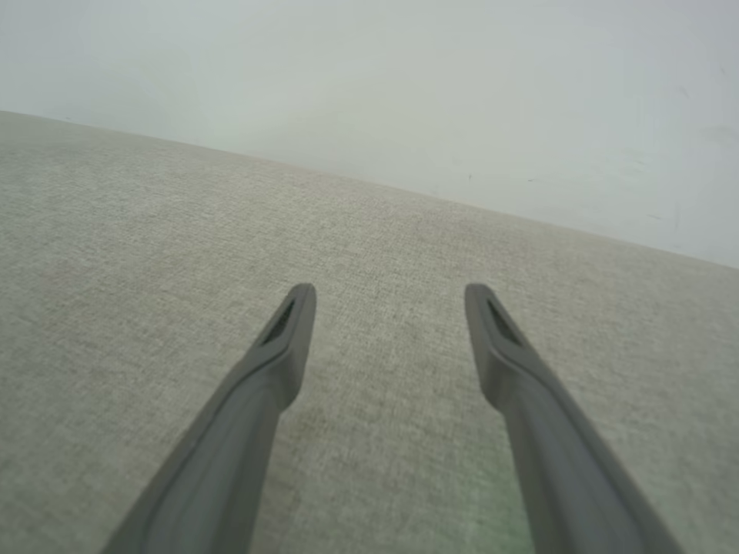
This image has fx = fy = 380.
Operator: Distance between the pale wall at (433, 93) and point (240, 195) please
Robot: 285 mm
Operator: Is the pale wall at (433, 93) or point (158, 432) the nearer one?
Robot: point (158, 432)
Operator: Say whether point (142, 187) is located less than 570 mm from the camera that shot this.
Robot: yes
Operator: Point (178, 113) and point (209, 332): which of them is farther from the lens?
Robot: point (178, 113)
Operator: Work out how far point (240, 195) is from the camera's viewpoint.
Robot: 237 mm
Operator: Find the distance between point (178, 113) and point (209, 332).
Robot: 541 mm
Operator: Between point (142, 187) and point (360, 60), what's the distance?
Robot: 305 mm
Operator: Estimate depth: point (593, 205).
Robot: 419 mm
